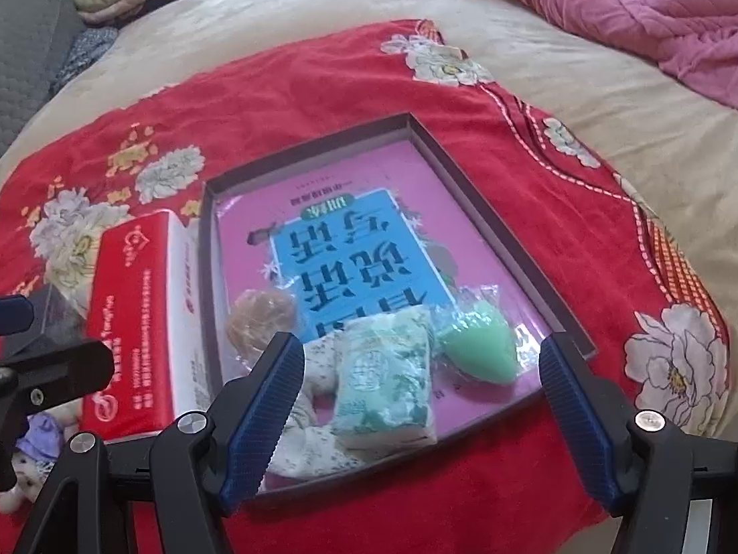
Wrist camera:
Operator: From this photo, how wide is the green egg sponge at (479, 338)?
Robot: Around 0.051 m, I'd say.
